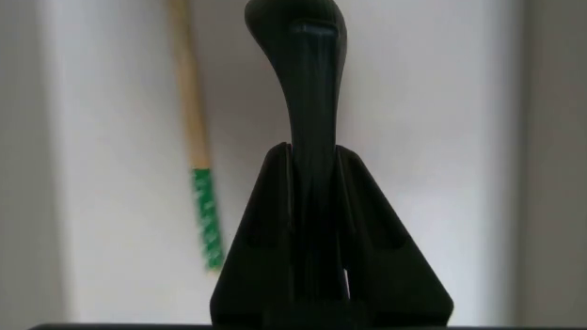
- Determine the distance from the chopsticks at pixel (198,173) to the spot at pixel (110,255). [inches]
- About 3.6 inches, straight-line.
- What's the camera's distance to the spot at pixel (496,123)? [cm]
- 21.4 centimetres, roughly.
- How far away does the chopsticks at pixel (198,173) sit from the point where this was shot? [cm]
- Around 22.4 centimetres.
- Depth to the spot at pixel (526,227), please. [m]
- About 0.207 metres.
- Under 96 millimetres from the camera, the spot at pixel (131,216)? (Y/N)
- N
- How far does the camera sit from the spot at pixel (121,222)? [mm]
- About 225 millimetres.
